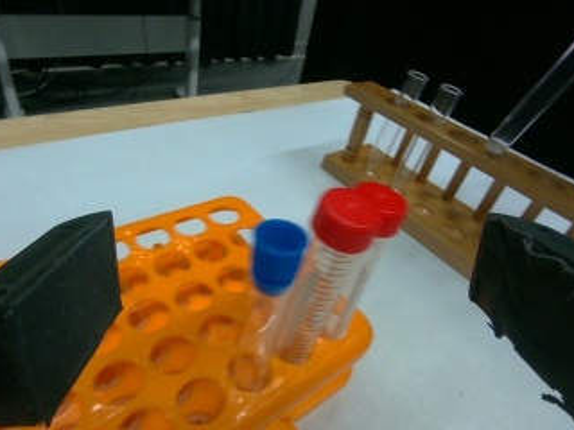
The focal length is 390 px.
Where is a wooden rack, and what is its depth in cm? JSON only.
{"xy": [443, 223], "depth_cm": 31.8}
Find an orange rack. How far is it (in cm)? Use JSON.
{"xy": [153, 384], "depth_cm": 14.7}
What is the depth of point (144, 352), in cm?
15.6
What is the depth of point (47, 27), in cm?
141.5
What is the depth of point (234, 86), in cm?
212.9
